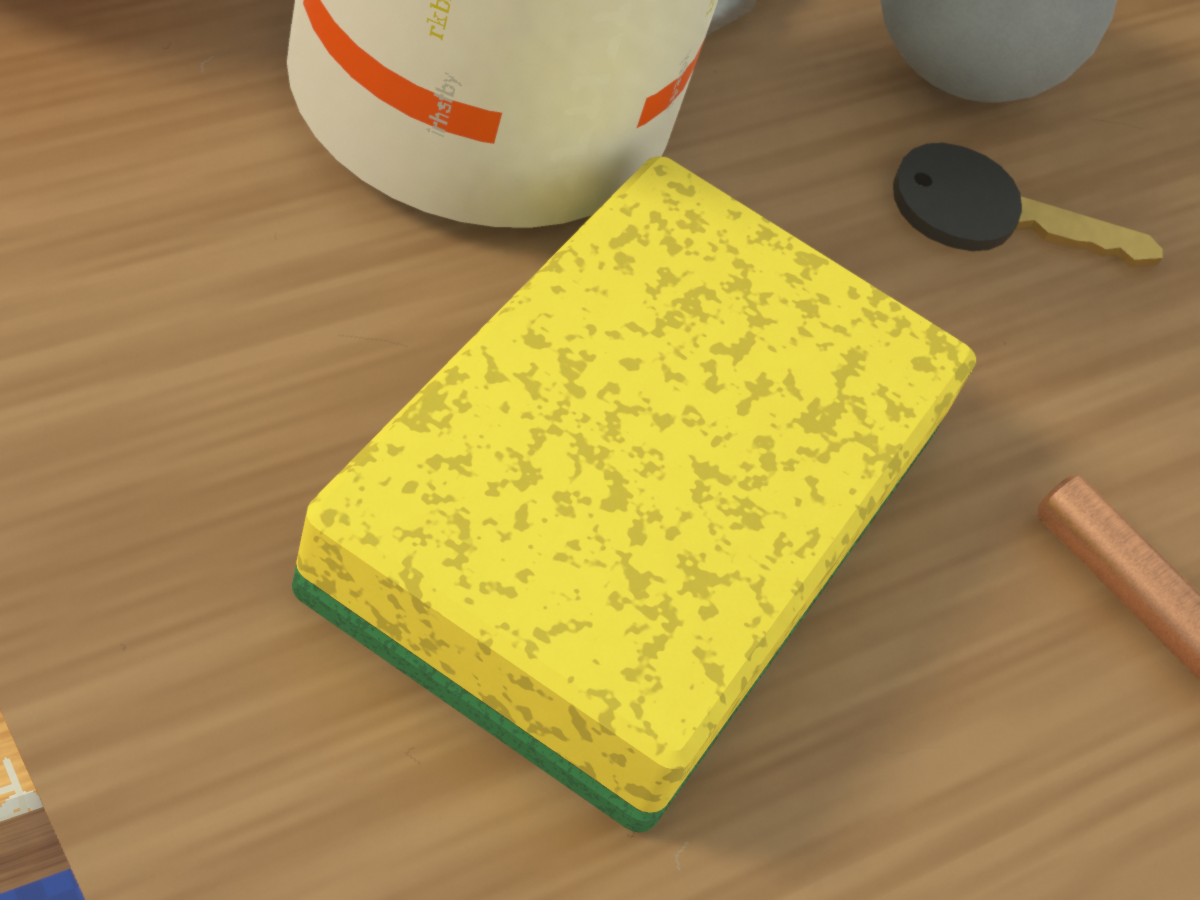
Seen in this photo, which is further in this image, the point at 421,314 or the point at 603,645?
the point at 421,314

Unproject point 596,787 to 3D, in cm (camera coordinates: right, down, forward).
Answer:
(-0.1, 5.3, 32.6)

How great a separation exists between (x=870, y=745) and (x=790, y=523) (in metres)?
0.041

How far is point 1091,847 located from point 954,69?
6.57 inches

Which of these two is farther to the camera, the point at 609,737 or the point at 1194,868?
the point at 1194,868

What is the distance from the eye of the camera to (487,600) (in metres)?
0.319

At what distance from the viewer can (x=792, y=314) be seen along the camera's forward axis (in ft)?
1.211

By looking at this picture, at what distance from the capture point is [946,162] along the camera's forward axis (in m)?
0.434

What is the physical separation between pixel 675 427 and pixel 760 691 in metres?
0.047

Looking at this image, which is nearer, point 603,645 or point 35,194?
point 603,645

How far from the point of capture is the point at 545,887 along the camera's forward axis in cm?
32.0

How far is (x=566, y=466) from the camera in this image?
338 millimetres

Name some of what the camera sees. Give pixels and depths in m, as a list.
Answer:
- key [995,207]: 0.429 m

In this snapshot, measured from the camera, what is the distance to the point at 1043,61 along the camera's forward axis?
16.72 inches

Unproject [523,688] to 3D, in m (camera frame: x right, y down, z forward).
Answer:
(-0.012, 0.036, 0.318)

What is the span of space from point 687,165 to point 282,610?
0.137 meters

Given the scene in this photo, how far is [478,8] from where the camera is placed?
34.9 centimetres

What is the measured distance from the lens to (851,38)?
45.6cm
